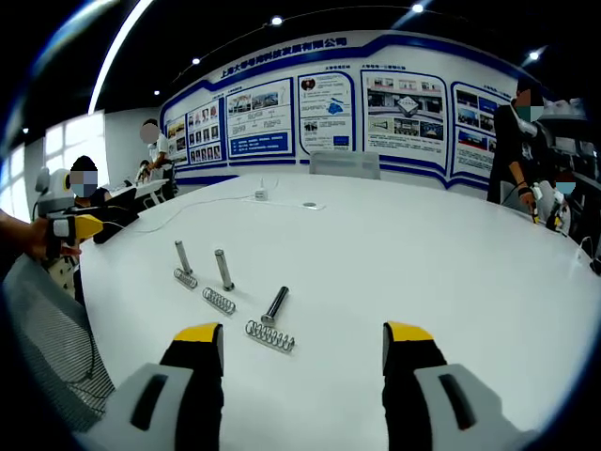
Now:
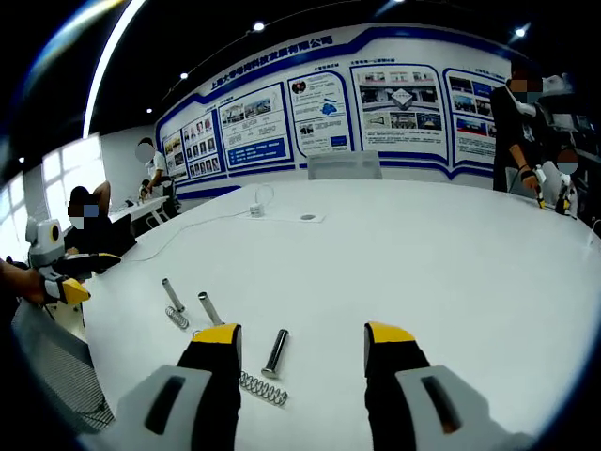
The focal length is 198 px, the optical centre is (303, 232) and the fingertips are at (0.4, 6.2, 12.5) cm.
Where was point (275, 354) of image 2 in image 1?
[276, 305]
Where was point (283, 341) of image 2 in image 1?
[283, 296]
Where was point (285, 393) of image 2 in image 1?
[292, 340]
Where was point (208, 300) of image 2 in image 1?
[223, 257]
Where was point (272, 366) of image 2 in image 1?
[272, 314]
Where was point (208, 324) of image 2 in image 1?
[218, 285]
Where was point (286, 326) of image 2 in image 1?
[288, 287]
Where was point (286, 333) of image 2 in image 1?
[287, 291]
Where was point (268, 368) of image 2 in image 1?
[268, 315]
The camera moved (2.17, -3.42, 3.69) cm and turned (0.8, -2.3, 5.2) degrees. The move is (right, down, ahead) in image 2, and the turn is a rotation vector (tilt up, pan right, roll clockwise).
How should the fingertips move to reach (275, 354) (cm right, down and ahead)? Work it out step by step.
Match in image 1: (276, 305)
Lens distortion: too large to triangulate
Depth by eye ≈ 17.0 cm
Right of the camera ≈ -2.8 cm
Down from the camera ≈ 12.2 cm
Offset = (right, down, depth) − fingertips = (-2.8, 12.2, 17.0) − (0.4, 6.2, 12.5) = (-3.2, 6.0, 4.5) cm
Between the fingers? no
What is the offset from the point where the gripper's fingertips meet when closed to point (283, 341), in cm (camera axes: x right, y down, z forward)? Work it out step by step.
Match in image 1: (283, 296)
Lens distortion: too large to triangulate
Depth by eye ≈ 18.8 cm
Right of the camera ≈ -2.2 cm
Down from the camera ≈ 11.6 cm
Offset = (right, down, depth) − fingertips = (-2.2, 11.6, 18.8) − (0.4, 6.2, 12.5) = (-2.6, 5.4, 6.3) cm
Between the fingers? no
